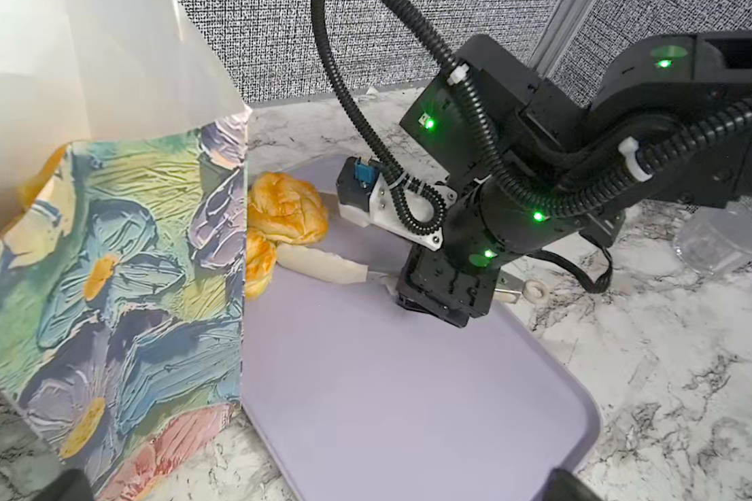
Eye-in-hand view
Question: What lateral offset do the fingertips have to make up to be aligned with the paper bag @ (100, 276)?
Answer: Relative to the jaws, the side-to-side position of the paper bag @ (100, 276) is 2.9 in left.

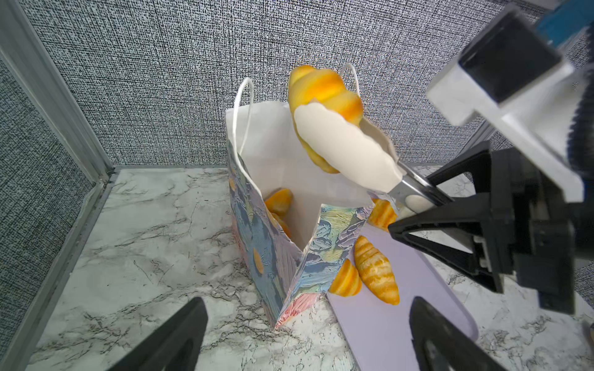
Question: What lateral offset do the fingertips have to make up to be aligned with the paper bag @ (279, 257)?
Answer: Relative to the jaws, the side-to-side position of the paper bag @ (279, 257) is 1.1 in left.

